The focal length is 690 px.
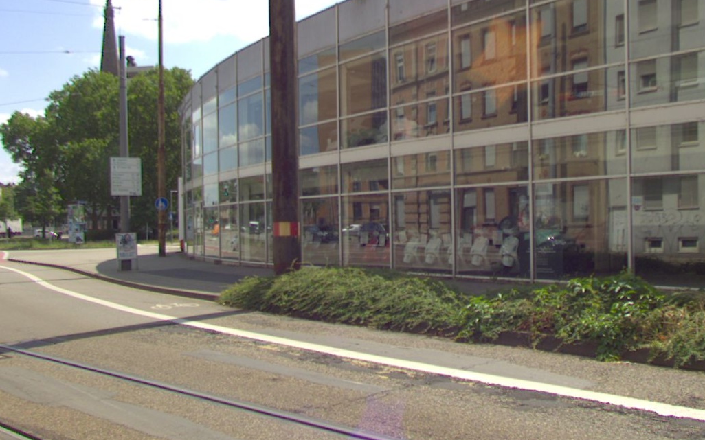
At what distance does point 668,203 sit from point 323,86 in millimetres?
13188

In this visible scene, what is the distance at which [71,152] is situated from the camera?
244 feet

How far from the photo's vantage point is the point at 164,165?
7449cm

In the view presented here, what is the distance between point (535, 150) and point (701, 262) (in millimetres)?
7988

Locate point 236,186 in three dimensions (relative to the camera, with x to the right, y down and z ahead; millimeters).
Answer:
(-4256, -1210, 25353)

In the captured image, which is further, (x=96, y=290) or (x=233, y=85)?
(x=233, y=85)

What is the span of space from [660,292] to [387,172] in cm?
956

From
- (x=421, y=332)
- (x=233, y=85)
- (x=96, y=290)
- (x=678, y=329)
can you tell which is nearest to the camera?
(x=678, y=329)

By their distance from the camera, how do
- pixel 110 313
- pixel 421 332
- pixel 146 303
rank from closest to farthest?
pixel 421 332
pixel 110 313
pixel 146 303

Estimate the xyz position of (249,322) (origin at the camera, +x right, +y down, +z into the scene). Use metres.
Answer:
(-1.60, 1.56, 10.78)

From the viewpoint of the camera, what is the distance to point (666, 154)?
42.1 feet

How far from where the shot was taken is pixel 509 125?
14.1 meters

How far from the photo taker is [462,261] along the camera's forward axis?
52.2 feet

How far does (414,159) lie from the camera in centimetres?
1707

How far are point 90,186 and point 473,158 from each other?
227 ft

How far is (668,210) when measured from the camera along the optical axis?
2482 cm

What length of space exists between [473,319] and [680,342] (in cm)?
270

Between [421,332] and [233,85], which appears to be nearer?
[421,332]

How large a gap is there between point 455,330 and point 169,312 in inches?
225

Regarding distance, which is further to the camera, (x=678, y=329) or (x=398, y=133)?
(x=398, y=133)

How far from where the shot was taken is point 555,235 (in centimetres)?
1394

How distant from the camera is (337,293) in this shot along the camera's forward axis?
10654mm

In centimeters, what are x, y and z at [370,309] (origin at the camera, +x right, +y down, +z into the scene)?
(26, 129, 1020)
